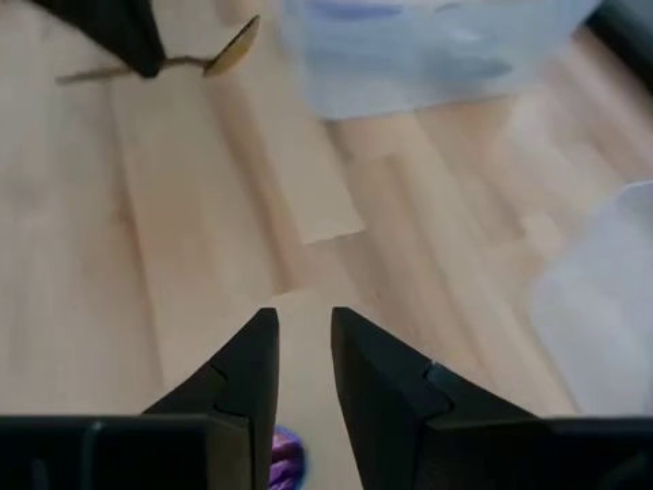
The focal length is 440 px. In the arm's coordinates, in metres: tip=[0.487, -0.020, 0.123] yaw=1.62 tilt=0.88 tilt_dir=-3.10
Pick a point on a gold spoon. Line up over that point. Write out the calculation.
Gold spoon: pixel (215, 66)
Where the gripper would land: (289, 412)
Offset right in the image: about -0.051 m
Offset up in the image: about 0.245 m
Image right, in the arm's axes = (cos(yaw), sin(yaw)) = (cos(1.62), sin(1.62)) = (-0.049, 0.999)
Image up, in the arm's axes = (-sin(yaw), cos(yaw)) = (-0.999, -0.049)
Move = offset right * image right + offset up * image up = -0.051 * (-0.049, 0.999) + 0.245 * (-0.999, -0.049) = (-0.242, -0.063) m
Target = tip + move = (0.487, -0.020) + (-0.242, -0.063) = (0.245, -0.083) m
Distance to move = sqrt((-0.242)^2 + (-0.063)^2) = 0.250 m
Lined up to begin with (within 0.02 m)? 0.250 >= 0.02, so no
